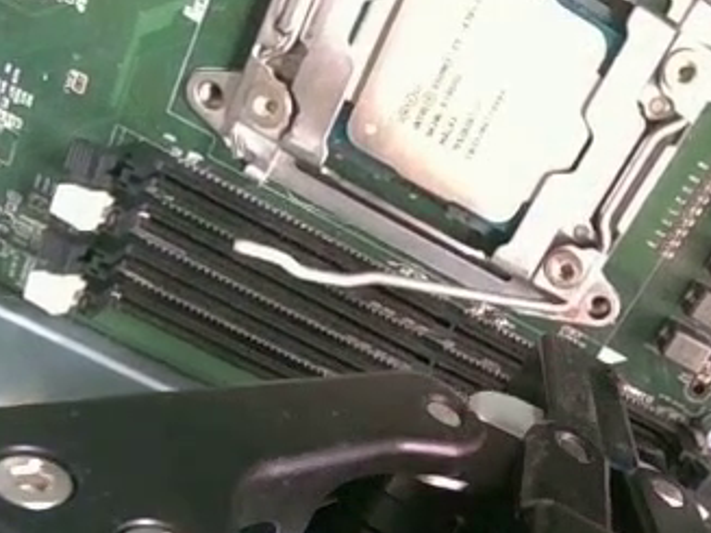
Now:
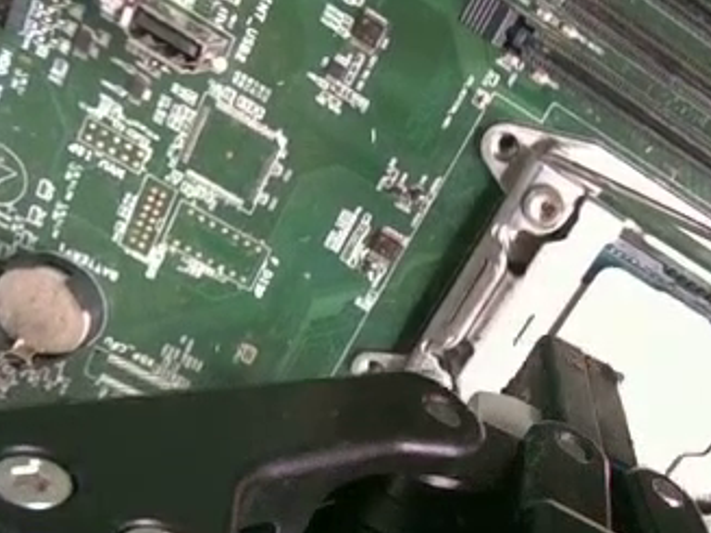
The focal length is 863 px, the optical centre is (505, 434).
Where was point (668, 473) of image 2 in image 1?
[533, 192]
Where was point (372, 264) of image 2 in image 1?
out of view
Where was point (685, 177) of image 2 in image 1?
out of view
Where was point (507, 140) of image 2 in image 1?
out of view
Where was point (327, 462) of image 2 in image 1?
on the gripper
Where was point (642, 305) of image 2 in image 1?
out of view
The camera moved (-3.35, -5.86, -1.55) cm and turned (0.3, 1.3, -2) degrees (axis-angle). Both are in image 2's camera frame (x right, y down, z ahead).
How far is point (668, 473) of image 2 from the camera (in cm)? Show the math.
Match in image 1: (533, 192)
Lens distortion: small
Corrected for the turn = (533, 192) rotated by (-0.3, -1.3, 2) degrees = (522, 198)
Shift in y = 198 - 473 = -275 px
Pixels from centre = 198 - 434 = -236 px
Depth = (focal length * move down - pixels from centre * move ahead) / shift = (863 * (-5.86) - (-236) * (-1.55)) / (-275) = (-5057.18 - 365.8) / (-275) = -5422.98 / (-275) = 19.7 cm
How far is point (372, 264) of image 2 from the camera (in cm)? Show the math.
Match in image 1: out of view, so can't triangulate
Depth by eye ≈ 18.4 cm
